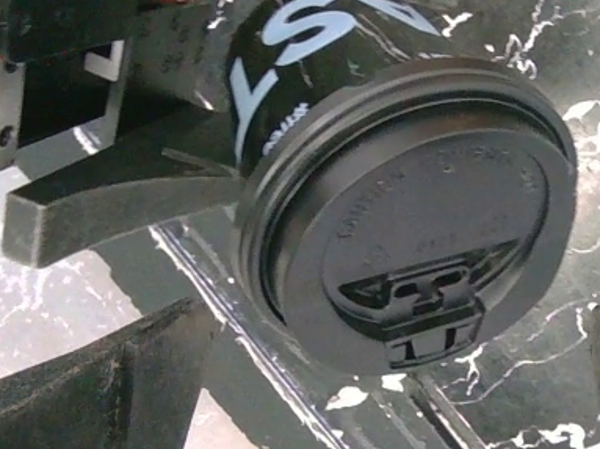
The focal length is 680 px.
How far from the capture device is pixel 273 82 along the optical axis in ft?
0.570

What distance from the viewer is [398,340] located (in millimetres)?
175

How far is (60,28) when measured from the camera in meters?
0.179

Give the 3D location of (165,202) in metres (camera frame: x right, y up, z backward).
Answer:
(-0.038, 0.006, -0.212)

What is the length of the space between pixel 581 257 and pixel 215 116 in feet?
0.605

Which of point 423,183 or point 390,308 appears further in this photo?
point 390,308

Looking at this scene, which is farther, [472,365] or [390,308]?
[472,365]

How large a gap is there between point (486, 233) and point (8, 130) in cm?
12.5

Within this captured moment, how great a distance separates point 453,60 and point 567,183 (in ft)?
0.145

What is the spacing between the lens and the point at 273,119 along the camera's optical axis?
16.6cm

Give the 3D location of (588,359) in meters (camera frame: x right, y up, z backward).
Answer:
(0.149, -0.070, -0.331)

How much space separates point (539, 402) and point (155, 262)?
23.9cm

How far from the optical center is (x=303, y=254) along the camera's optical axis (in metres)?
0.149

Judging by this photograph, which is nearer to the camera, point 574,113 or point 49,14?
point 49,14

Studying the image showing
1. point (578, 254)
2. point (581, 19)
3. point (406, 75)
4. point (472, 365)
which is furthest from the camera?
point (472, 365)

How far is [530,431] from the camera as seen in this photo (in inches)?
14.28

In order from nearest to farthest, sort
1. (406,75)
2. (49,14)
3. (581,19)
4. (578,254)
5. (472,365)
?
(406,75)
(49,14)
(581,19)
(578,254)
(472,365)

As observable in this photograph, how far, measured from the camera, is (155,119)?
24.3 centimetres

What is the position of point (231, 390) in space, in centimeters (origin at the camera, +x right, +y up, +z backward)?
(-4.2, -10.5, -44.5)

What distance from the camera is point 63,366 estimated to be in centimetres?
10.9

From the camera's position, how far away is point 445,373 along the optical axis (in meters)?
0.372

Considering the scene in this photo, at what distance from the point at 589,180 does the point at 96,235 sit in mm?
214

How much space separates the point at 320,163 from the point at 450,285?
55mm
